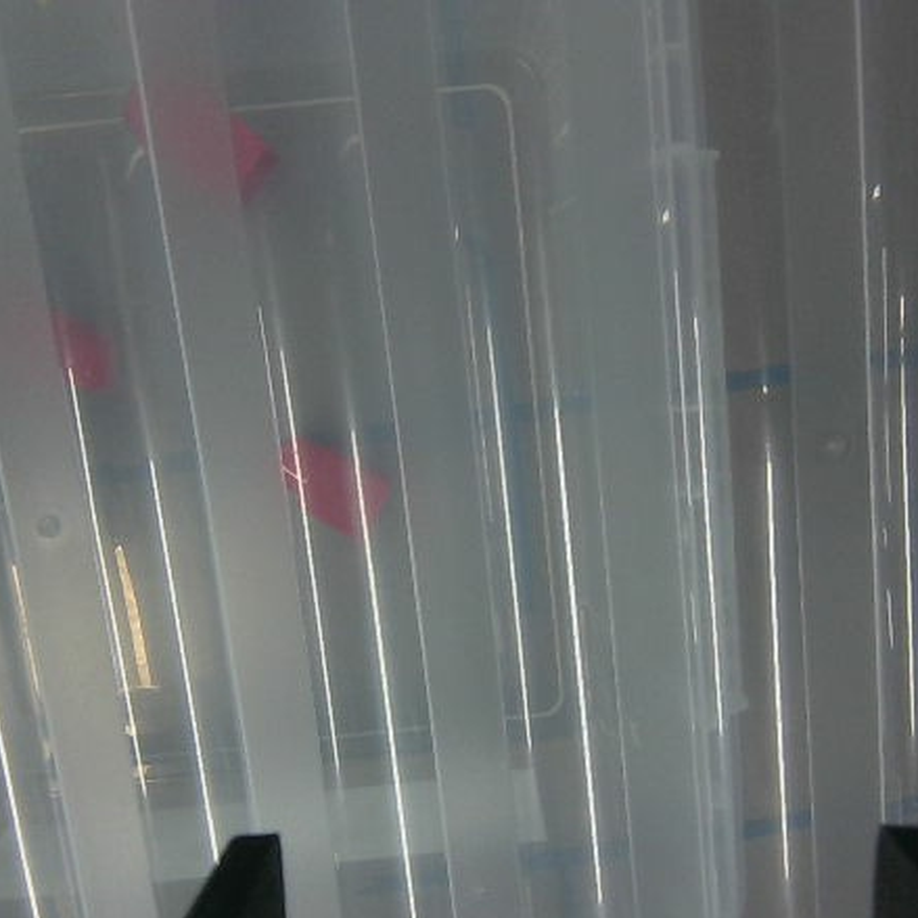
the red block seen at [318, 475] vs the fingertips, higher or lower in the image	higher
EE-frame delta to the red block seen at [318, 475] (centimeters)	left by 10, then up by 4, then forward by 31
